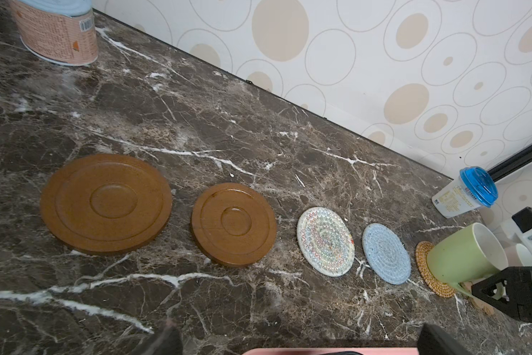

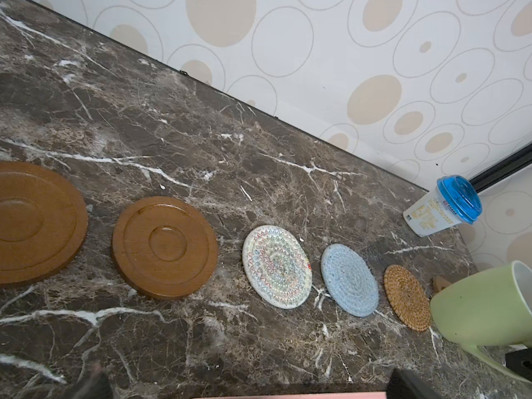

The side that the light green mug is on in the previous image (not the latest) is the right.
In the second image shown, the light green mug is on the right.
